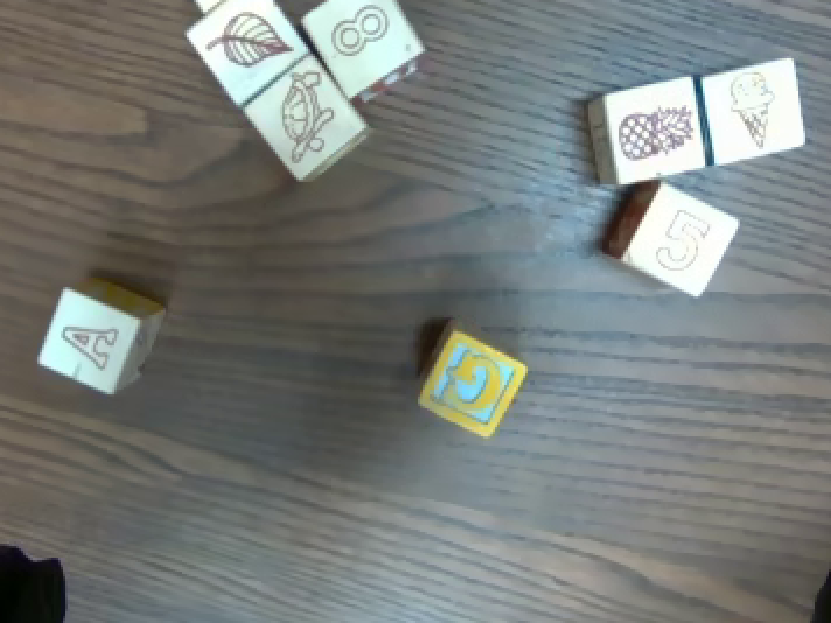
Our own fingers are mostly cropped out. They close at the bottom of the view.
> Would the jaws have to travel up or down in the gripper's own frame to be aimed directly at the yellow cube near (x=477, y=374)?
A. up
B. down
B
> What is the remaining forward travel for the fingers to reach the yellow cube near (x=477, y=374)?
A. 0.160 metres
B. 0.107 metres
A
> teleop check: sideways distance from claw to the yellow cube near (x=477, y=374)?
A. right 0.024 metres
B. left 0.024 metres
A
